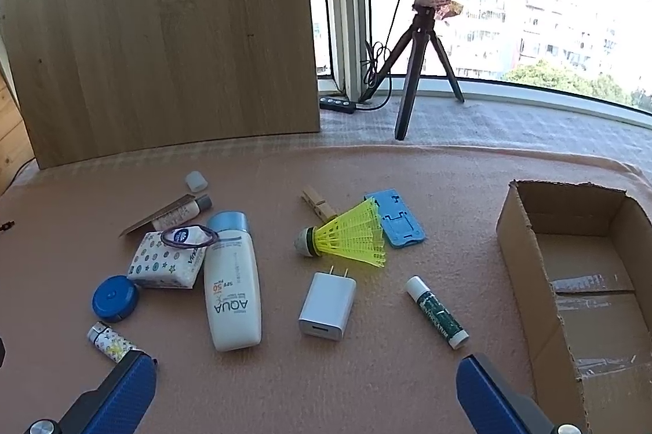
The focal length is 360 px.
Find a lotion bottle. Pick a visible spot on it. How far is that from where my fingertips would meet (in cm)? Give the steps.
Where the fingertips would meet: at (307, 349), depth ≈ 12.9 cm
Lotion bottle: at (230, 268), depth ≈ 29.6 cm
Forward = object depth − fingertip depth = 29.6 − 12.9 = 16.7 cm
Right of the fingertips ≈ -6.3 cm
Down from the fingertips ≈ -2.1 cm
Total distance = √(forward² + right² + down²) = √(16.7² + (-6.3)² + (-2.1)²) = 18.0 cm
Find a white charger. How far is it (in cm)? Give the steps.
Position in the image: (323, 318)
Opposite edges: (318, 336), (336, 274)
Apparent size = √((336 − 318)² + (336 − 274)²) = 65 px
Actual size ≈ 5.1 cm
Depth = focal length × actual size ÷ apparent size = 360 × 5.1 ÷ 65 = 28.2 cm
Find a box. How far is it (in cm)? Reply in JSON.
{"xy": [600, 300], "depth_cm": 25.1}
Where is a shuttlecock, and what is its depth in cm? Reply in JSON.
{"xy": [355, 234], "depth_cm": 28.7}
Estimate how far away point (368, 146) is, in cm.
44.1
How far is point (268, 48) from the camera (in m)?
0.419
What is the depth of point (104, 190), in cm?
45.6
